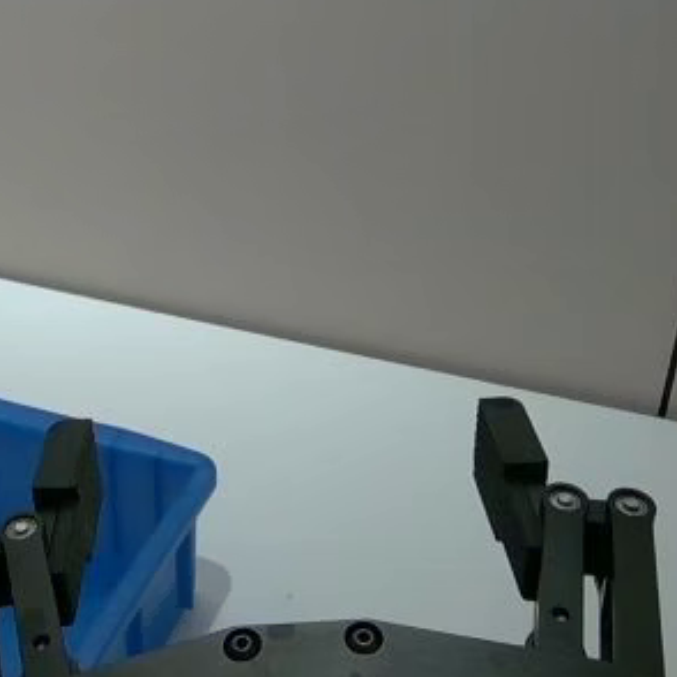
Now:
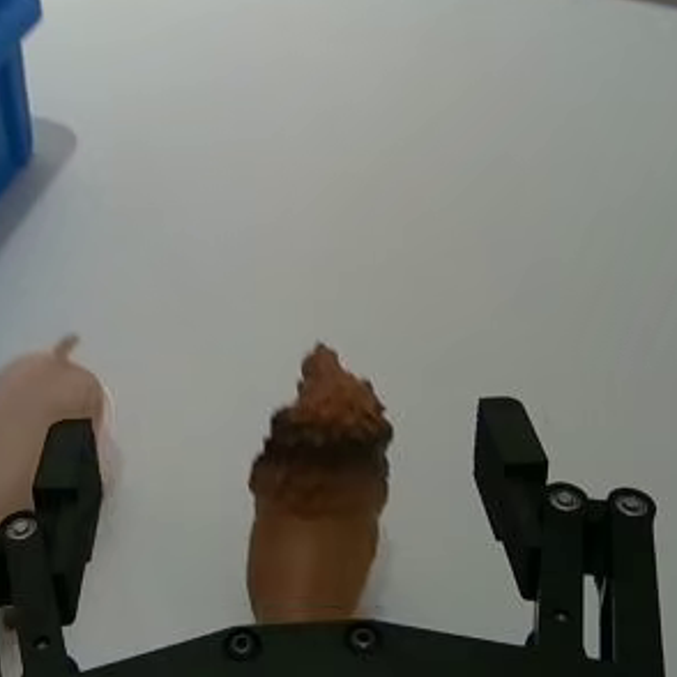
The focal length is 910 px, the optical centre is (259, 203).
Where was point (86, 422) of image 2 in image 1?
out of view
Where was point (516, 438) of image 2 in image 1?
on the gripper
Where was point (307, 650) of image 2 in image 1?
on the gripper
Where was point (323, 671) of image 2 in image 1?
on the gripper
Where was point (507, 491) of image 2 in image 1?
on the gripper
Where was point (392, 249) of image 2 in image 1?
out of view
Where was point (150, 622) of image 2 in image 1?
out of view
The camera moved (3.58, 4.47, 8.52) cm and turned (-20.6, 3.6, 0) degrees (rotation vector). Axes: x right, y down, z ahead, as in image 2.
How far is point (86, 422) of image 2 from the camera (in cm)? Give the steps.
Match in image 1: out of view, so can't triangulate
Estimated depth ≈ 16.8 cm
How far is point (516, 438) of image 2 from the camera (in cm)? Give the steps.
Match in image 1: it moves with the camera, so can't triangulate
Estimated depth ≈ 16.1 cm
